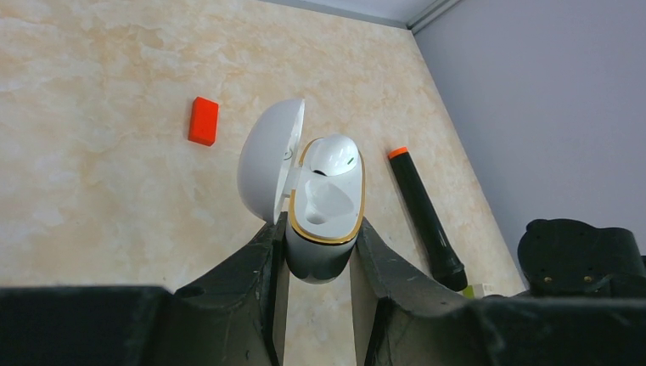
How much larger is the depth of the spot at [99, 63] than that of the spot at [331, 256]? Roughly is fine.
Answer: Roughly 244 millimetres
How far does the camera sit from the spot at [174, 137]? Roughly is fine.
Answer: Roughly 380 millimetres
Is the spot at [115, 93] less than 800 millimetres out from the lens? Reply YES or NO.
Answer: YES
